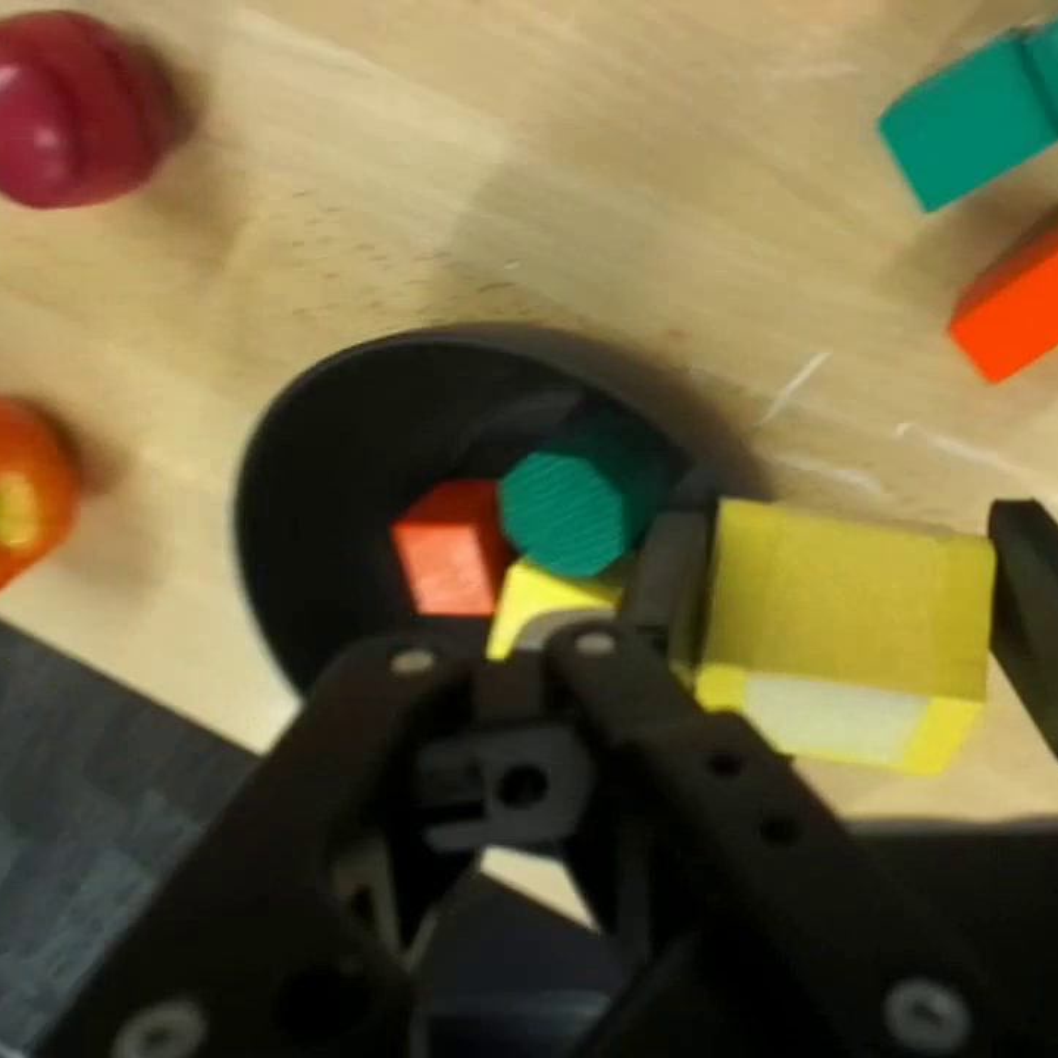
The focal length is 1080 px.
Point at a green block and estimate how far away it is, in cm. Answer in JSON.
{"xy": [966, 127], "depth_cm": 22.5}
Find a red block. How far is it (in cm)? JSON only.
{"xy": [450, 541], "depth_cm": 32.3}
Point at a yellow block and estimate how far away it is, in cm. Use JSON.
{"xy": [848, 600], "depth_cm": 15.5}
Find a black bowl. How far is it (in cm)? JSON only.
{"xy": [423, 409], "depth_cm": 32.4}
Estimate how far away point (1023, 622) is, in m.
0.158
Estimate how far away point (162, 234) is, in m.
0.347
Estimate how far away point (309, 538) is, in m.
0.327
